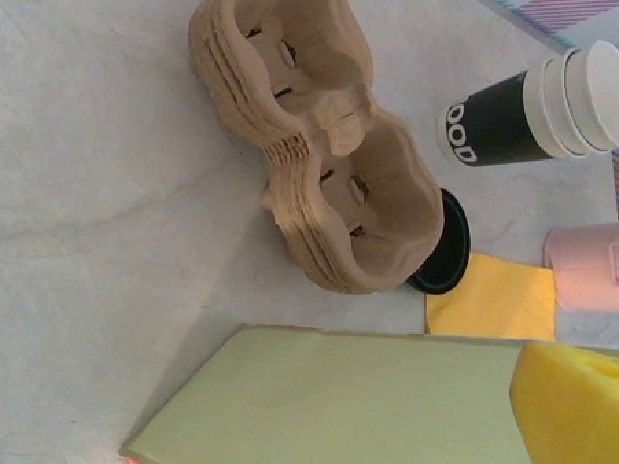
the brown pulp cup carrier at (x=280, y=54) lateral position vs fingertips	1 inch to the right
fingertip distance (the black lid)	16 inches
